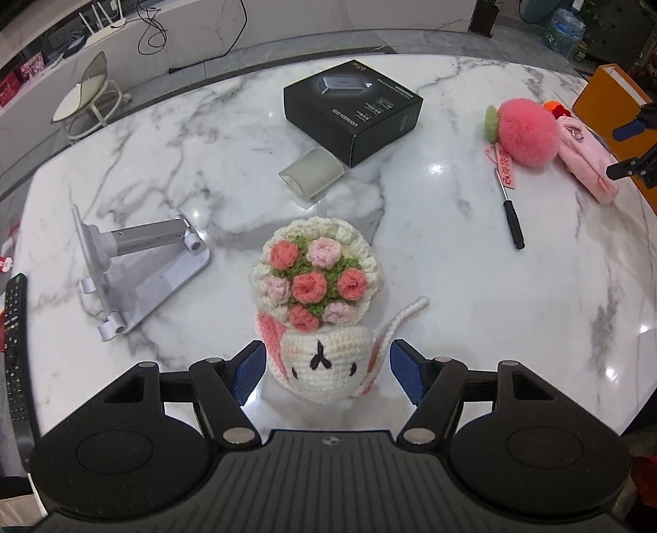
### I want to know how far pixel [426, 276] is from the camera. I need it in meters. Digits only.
0.232

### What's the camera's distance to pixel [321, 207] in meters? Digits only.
0.251

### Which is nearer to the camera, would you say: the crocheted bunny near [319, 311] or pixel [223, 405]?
pixel [223, 405]

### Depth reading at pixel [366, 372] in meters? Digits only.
0.174

